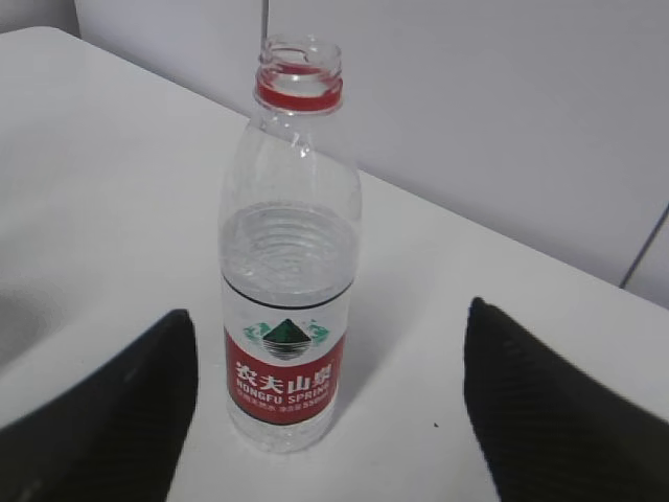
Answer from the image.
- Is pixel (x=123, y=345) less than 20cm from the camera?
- no
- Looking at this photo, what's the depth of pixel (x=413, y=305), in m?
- approximately 0.38m
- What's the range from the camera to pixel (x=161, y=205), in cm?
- approximately 45cm
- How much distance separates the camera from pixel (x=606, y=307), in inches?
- approximately 16in
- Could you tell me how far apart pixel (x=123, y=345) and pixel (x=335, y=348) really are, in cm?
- approximately 16cm
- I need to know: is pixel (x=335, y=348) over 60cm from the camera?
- no
